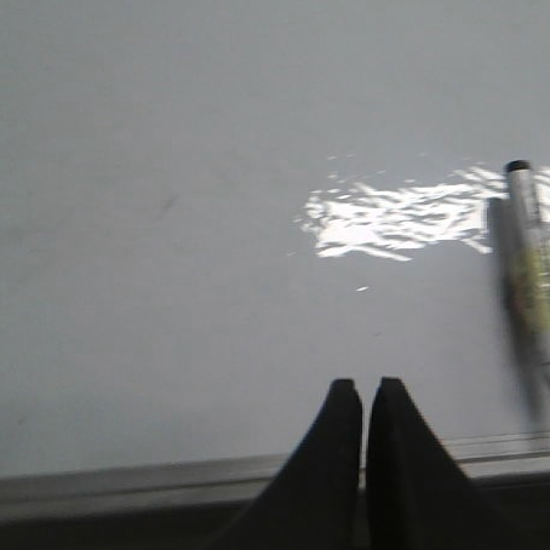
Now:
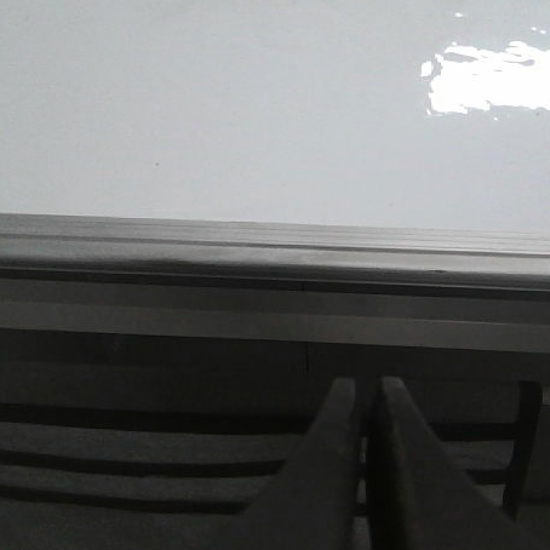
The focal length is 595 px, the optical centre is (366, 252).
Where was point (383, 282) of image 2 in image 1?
hidden
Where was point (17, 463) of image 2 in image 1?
out of view
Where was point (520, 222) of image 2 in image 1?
hidden
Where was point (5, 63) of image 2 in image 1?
out of view
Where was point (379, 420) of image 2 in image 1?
on the gripper
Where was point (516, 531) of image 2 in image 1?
on the gripper
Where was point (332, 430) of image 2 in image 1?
on the gripper
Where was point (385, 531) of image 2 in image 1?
on the gripper
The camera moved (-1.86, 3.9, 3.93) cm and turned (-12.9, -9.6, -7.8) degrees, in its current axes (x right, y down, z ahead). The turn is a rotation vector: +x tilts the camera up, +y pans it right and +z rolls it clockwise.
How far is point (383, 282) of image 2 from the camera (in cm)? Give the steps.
Same point in image 1: hidden, so can't triangulate
Depth ≈ 24.3 cm
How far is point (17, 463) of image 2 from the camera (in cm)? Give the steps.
Same point in image 1: out of view, so can't triangulate
Depth ≈ 39.6 cm
